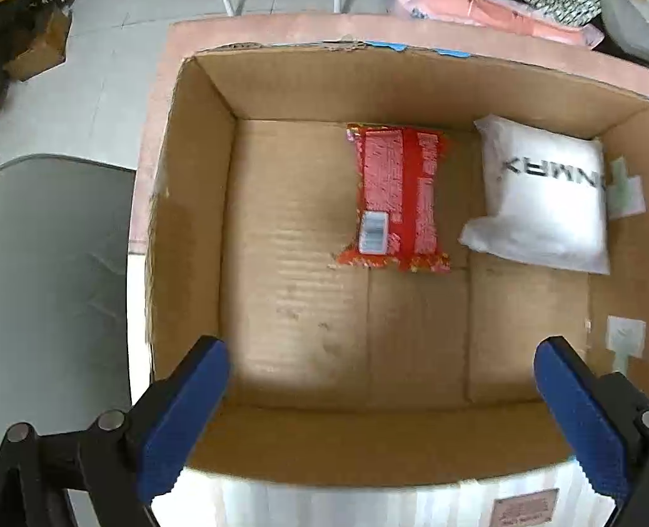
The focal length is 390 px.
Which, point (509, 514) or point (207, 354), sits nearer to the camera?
point (207, 354)

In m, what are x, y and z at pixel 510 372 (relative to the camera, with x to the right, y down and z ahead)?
(0.152, 0.094, 0.286)

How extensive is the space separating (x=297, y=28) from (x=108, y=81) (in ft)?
3.66

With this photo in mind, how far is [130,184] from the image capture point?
391 millimetres

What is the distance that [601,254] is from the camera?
0.24m

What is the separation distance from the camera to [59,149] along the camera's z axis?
1073 mm

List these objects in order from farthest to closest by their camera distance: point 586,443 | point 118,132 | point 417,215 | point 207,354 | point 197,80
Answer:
point 118,132 → point 417,215 → point 197,80 → point 207,354 → point 586,443

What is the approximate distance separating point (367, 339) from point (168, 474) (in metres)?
0.23

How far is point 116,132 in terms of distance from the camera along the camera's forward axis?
1056 millimetres

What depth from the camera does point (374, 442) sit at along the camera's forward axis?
23.6cm

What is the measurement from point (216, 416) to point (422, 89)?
0.28 metres

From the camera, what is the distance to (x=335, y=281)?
29.6cm

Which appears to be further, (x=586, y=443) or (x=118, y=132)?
(x=118, y=132)

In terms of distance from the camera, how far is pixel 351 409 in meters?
0.29

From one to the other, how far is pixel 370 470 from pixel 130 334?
234mm

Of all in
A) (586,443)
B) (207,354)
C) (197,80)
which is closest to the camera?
(586,443)

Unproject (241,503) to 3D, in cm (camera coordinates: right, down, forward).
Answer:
(-8.6, 22.6, 30.6)

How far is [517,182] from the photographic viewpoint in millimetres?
236

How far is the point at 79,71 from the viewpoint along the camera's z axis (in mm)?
1071

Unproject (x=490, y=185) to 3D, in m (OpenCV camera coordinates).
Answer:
(0.119, -0.056, 0.255)

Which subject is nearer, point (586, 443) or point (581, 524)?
point (586, 443)

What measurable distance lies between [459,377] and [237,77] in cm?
27.9

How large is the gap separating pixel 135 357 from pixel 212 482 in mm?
134
